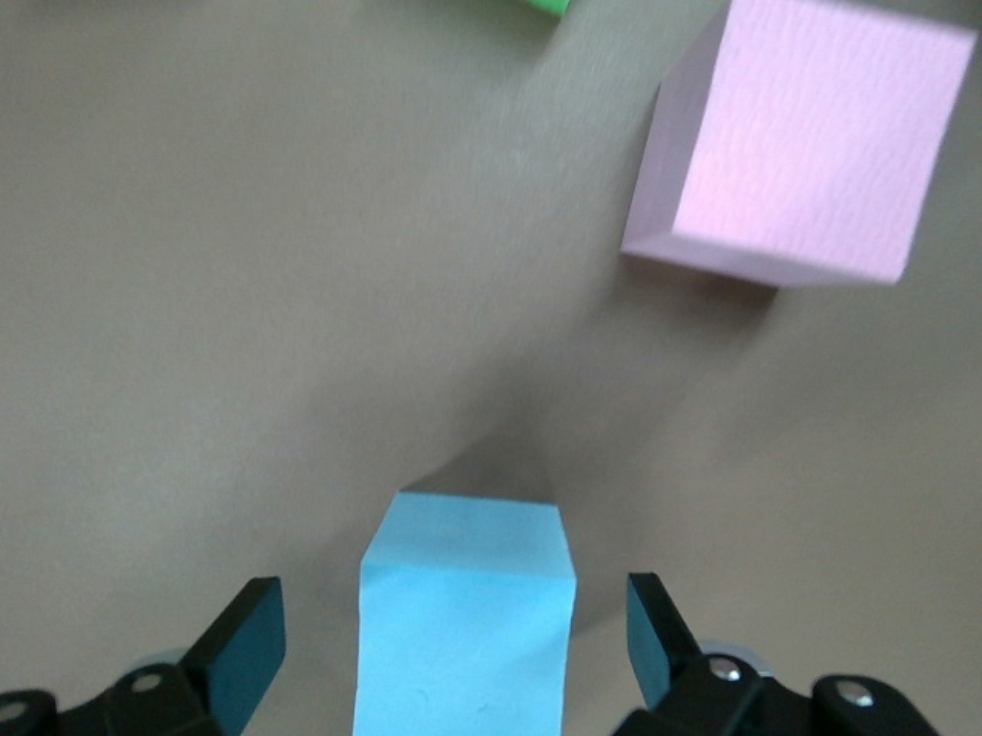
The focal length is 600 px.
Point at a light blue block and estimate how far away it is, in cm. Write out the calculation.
Position in the image: (468, 578)
Endpoints: (360, 613), (569, 621)
Apparent size = √((569 − 360)² + (621 − 613)²) = 209 px
True size ≈ 5.8 cm
Depth = focal length × true size / apparent size = 600 × 5.8 / 209 = 16.7 cm
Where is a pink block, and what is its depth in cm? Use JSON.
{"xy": [803, 114], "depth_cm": 14.1}
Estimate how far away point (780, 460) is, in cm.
21.5
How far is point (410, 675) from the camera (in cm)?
16.6
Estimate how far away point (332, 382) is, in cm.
21.3
